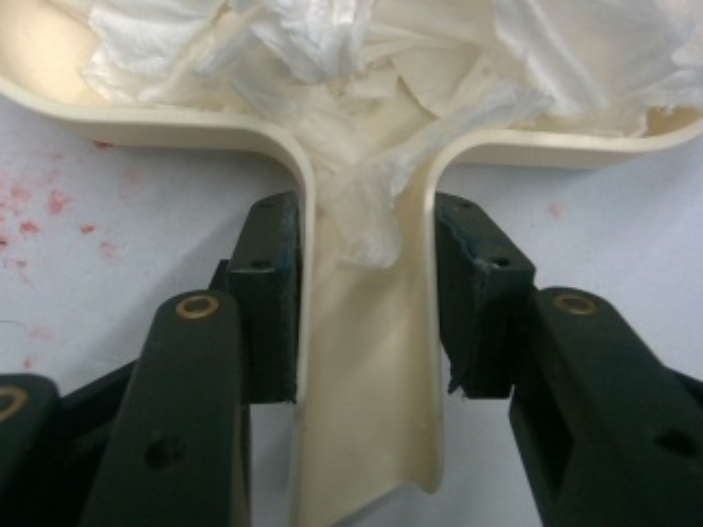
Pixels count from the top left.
1. what depth is the spot at pixel (286, 128) at
A rough figure will do.
~0.10 meters
2. Tell which is farther away: the spot at pixel (56, 170) or the spot at pixel (154, 115).
the spot at pixel (56, 170)
3. Need depth of the spot at pixel (622, 240) from the camera. A rough figure will do.
~0.13 meters
